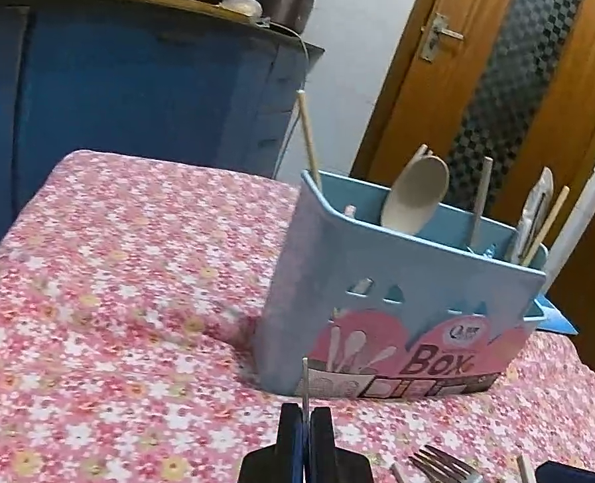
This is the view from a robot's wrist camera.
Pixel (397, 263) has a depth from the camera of 0.18 m.
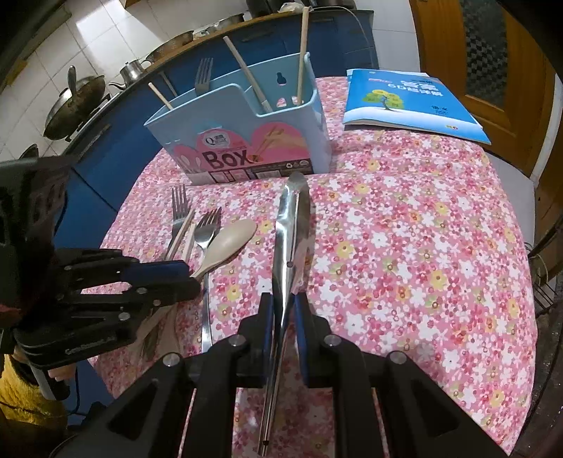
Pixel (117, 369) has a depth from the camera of 0.15 m.
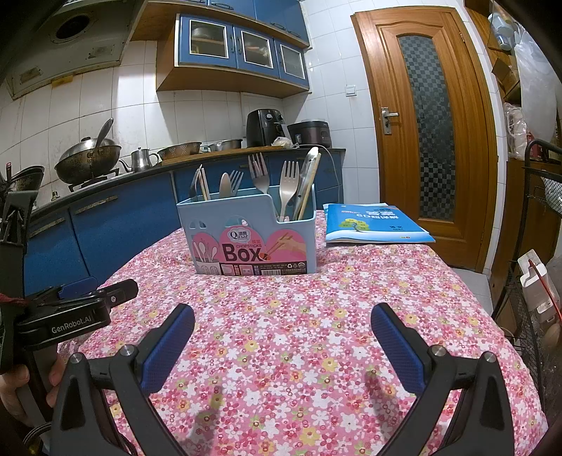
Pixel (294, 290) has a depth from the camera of 0.24 m.
